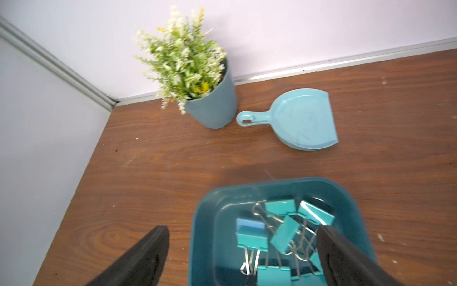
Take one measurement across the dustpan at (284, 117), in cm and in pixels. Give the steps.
Actual size ≈ 12.7 cm
Endpoints: (279, 95), (291, 147)
Size in pixels = √((291 - 279)² + (147 - 95)²) = 53 px
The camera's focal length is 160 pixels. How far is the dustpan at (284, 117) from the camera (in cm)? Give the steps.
Distance = focal length × actual size / size in pixels = 160 × 12.7 / 53 = 38.3 cm
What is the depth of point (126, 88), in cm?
54.3
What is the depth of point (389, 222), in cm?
25.3
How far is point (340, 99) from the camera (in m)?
0.373
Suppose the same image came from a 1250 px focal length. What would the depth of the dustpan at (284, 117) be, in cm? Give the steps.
Distance = focal length × actual size / size in pixels = 1250 × 12.7 / 53 = 299.5 cm
